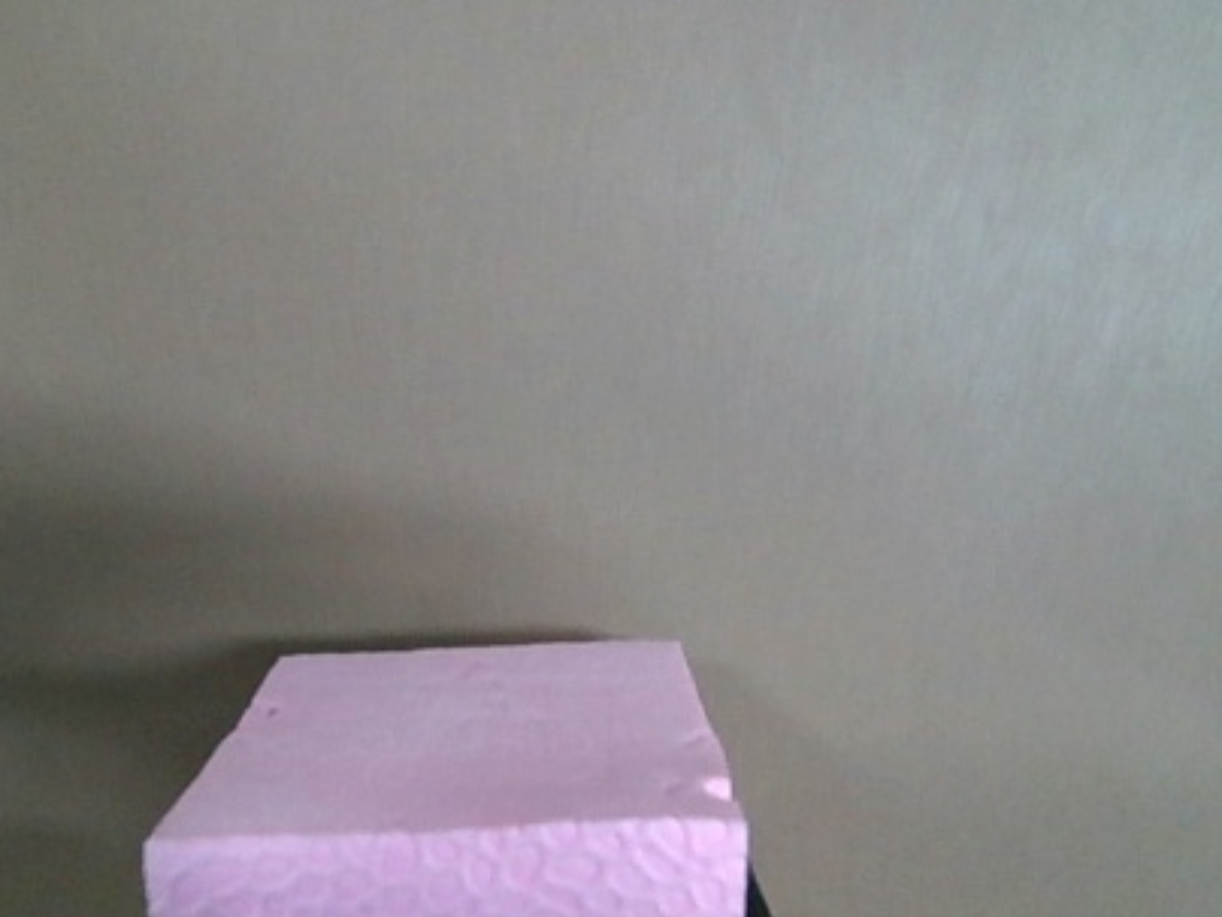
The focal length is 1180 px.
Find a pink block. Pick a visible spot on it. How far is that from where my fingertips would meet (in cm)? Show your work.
Where the fingertips would meet: pixel (480, 870), depth ≈ 16.4 cm
Pink block: pixel (446, 885), depth ≈ 11.0 cm
Ahead = object depth - fingertip depth = 11.0 - 16.4 = -5.4 cm
Right of the fingertips ≈ 0.0 cm
Down from the fingertips ≈ -1.8 cm
Straight-line distance = √(ahead² + right² + down²) = √((-5.4)² + 0.0² + (-1.8)²) = 5.7 cm
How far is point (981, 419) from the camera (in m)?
0.191
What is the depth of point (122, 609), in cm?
19.4
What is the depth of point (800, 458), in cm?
19.2
